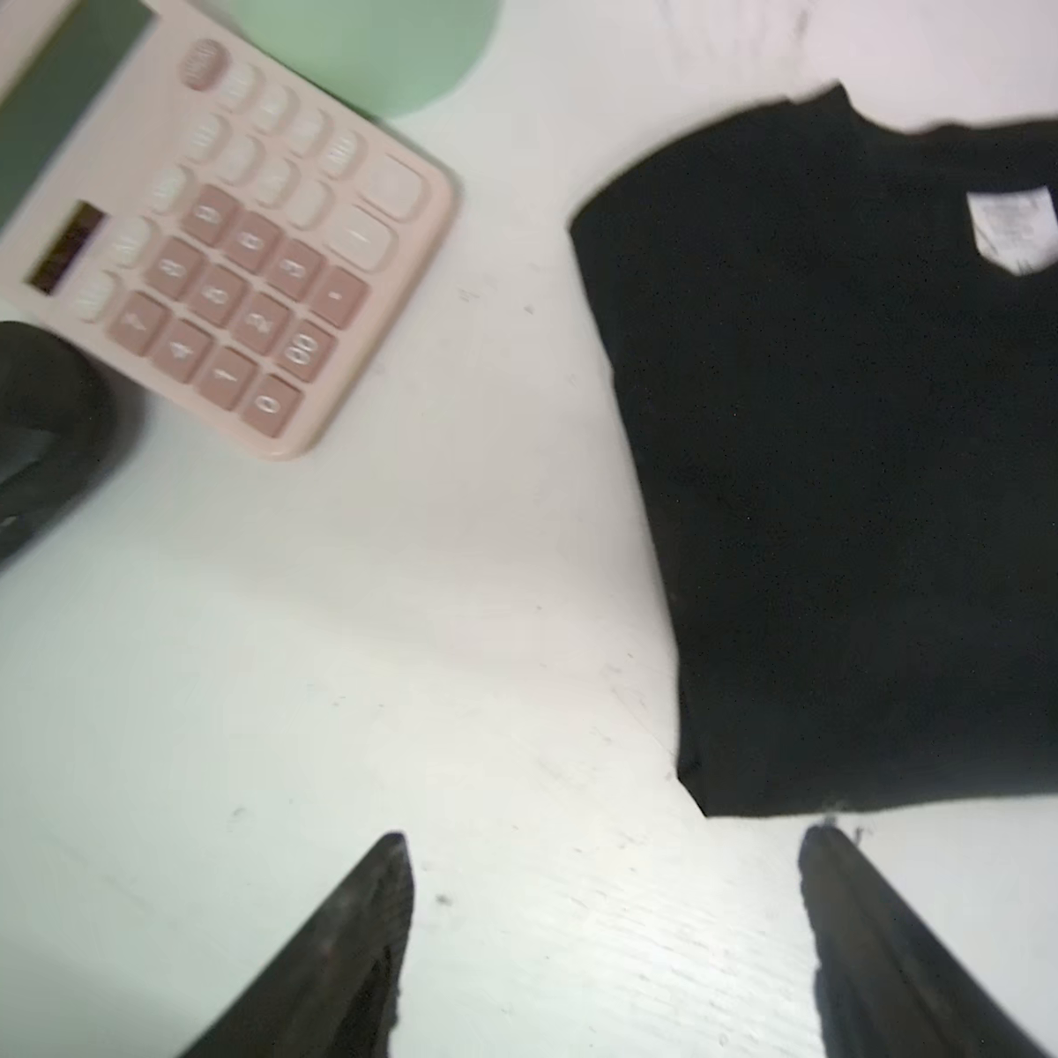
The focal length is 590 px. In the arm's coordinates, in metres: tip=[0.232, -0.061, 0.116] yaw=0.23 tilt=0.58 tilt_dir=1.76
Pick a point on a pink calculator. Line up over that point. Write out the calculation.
Pink calculator: pixel (209, 226)
Where the gripper would land: (604, 714)
Error right in the picture ≈ -0.138 m
Error up in the picture ≈ 0.159 m
Picture right, in the arm's axes = (cos(yaw), sin(yaw)) = (cos(0.23), sin(0.23)) = (0.974, 0.228)
Picture up, in the arm's axes = (-sin(yaw), cos(yaw)) = (-0.228, 0.974)
Move = error right × picture right + error up × picture up = -0.138 × (0.974, 0.228) + 0.159 × (-0.228, 0.974) = (-0.171, 0.123) m
Goal = tip + move = (0.232, -0.061) + (-0.171, 0.123) = (0.061, 0.062) m
Length of the move = √((-0.171)² + 0.123²) = 0.211 m
Lined up to begin with (within 0.02 m)? 0.211 ≥ 0.02, so no
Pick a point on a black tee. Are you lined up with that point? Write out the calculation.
Black tee: pixel (986, 482)
Where the gripper would land: (604, 714)
Error right in the picture ≈ 0.137 m
Error up in the picture ≈ 0.076 m
Picture right, in the arm's axes = (cos(yaw), sin(yaw)) = (cos(0.23), sin(0.23)) = (0.974, 0.228)
Picture up, in the arm's axes = (-sin(yaw), cos(yaw)) = (-0.228, 0.974)
Move = error right × picture right + error up × picture up = 0.137 × (0.974, 0.228) + 0.076 × (-0.228, 0.974) = (0.116, 0.105) m
Goal = tip + move = (0.232, -0.061) + (0.116, 0.105) = (0.348, 0.044) m
Length of the move = √(0.116² + 0.105²) = 0.156 m
Lined up (within 0.02 m)? 0.156 ≥ 0.02, so no
